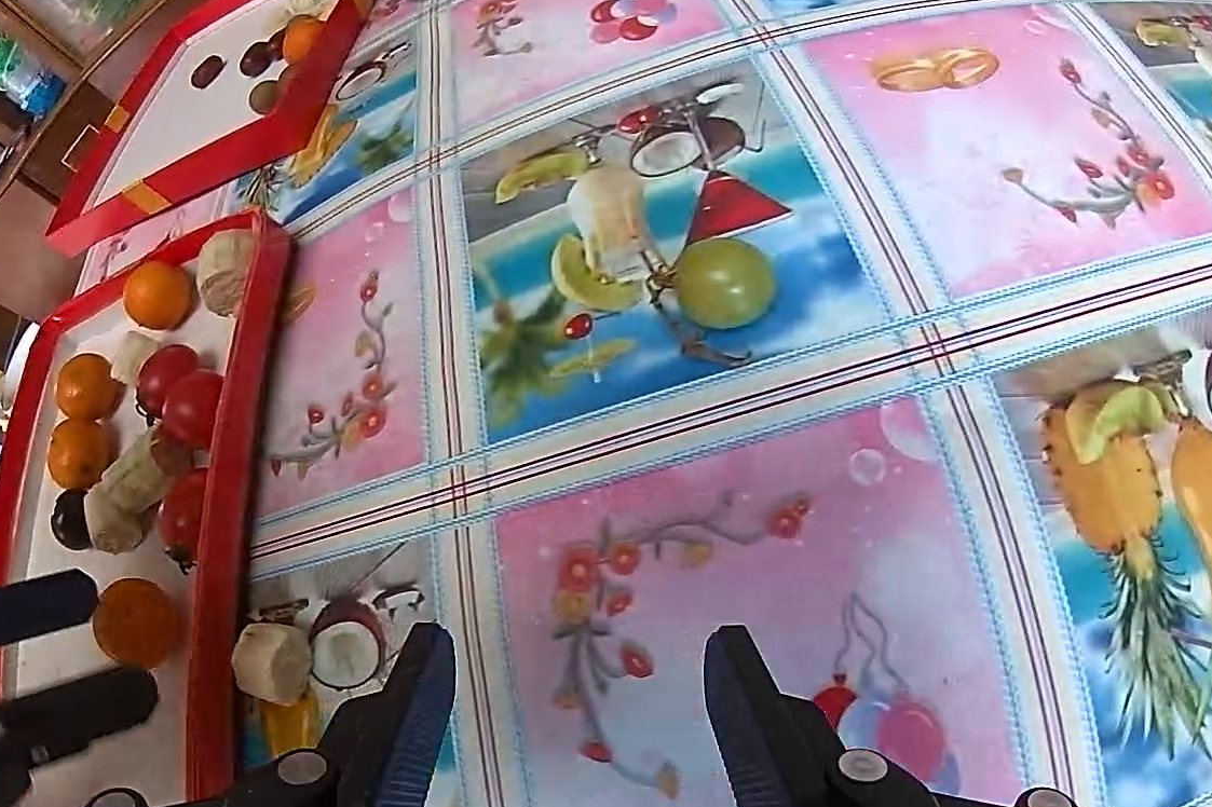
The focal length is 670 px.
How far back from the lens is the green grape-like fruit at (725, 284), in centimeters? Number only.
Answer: 16.7
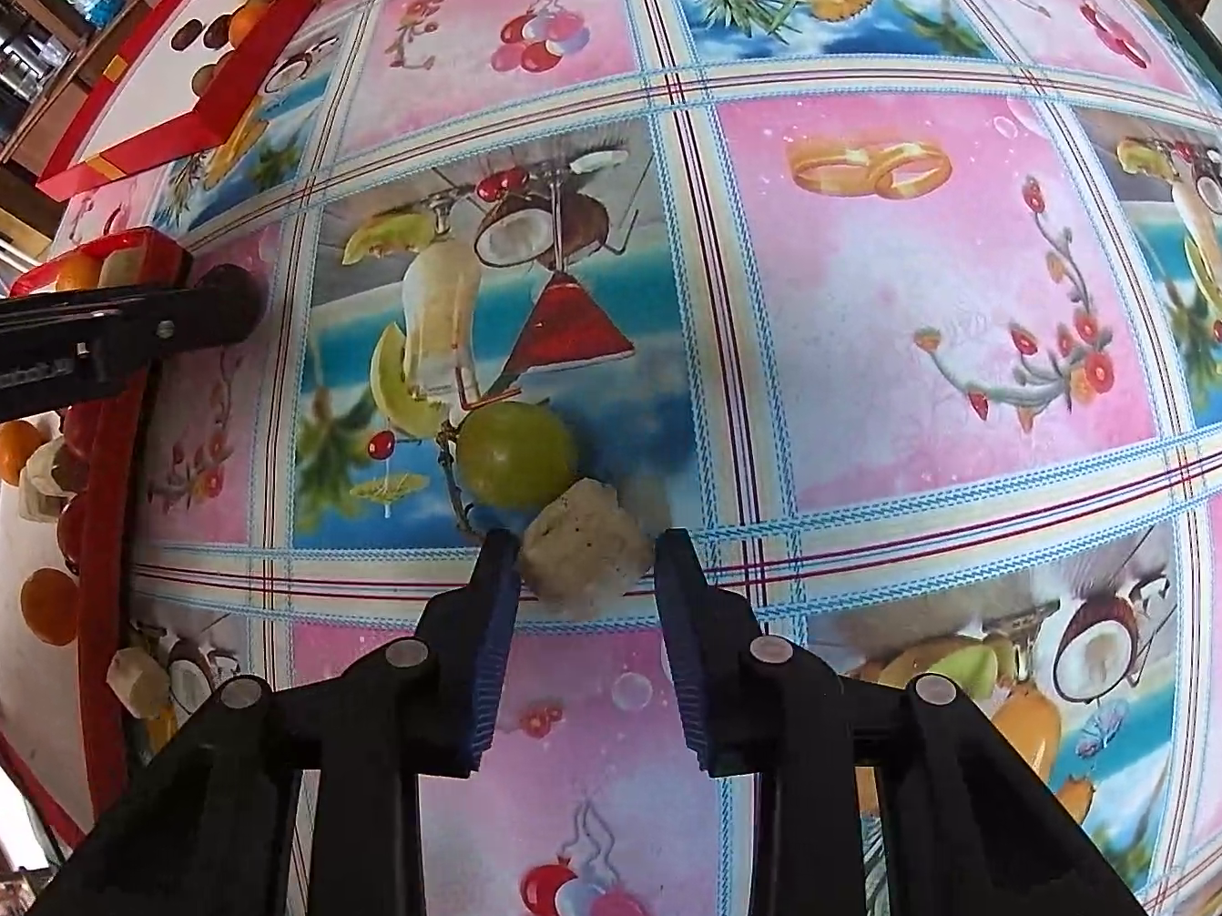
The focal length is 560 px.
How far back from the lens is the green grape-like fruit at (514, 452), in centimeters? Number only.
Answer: 12.2
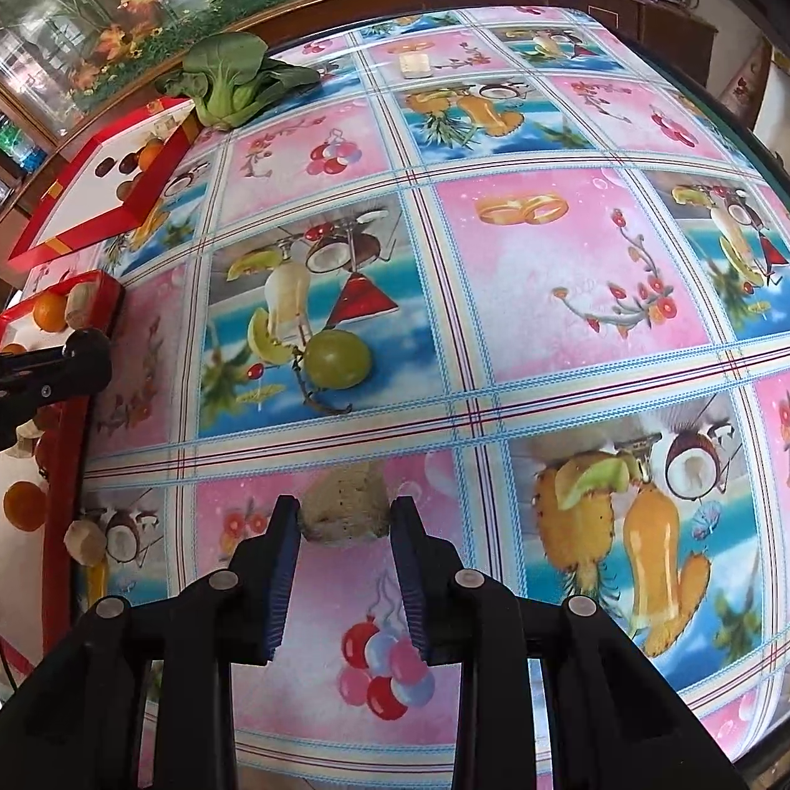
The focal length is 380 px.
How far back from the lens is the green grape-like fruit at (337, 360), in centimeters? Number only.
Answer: 15.4
